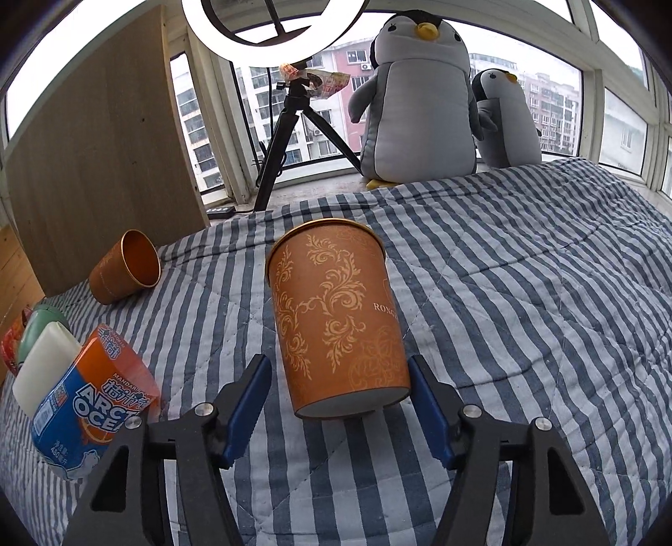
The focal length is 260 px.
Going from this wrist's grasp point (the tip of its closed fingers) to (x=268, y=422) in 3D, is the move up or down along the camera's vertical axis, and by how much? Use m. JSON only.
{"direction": "down", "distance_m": 0.037}

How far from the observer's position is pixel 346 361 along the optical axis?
0.092 metres

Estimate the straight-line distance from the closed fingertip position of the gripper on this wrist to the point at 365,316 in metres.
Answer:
0.038

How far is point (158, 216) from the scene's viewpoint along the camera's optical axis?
30.4cm

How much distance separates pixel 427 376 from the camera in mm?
95

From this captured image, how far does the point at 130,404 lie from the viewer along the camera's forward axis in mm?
114

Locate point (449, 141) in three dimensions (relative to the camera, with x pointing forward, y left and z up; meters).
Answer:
(0.288, -0.155, 0.205)

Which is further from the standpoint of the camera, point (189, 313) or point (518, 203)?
point (518, 203)

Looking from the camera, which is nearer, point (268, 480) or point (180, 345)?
point (268, 480)

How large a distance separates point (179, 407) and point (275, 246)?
12.7 cm

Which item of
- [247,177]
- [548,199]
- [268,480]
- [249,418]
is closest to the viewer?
[249,418]

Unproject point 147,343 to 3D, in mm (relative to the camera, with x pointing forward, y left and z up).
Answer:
(186, 172, -48)

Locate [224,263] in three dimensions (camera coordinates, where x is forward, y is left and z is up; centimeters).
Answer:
(24.8, 11.5, 2.8)

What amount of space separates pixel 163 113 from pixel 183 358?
12.33 inches

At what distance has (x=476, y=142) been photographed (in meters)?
0.338

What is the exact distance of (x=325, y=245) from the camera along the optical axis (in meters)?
0.119

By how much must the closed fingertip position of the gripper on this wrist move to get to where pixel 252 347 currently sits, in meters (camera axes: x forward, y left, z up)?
(0.040, 0.059, -0.002)

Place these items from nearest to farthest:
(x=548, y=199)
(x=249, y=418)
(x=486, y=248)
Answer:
(x=249, y=418)
(x=486, y=248)
(x=548, y=199)

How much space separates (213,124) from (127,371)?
0.363 metres

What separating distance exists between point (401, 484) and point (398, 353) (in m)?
0.067

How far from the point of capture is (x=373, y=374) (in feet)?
0.298

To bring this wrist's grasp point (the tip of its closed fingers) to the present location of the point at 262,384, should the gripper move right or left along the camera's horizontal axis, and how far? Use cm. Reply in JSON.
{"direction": "left", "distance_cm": 3.3}

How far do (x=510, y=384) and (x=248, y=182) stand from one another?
1.462 ft

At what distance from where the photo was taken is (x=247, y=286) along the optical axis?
0.712 ft

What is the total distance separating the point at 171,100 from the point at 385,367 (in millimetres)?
386

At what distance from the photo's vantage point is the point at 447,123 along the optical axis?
0.274 meters

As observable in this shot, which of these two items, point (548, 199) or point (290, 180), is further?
point (290, 180)
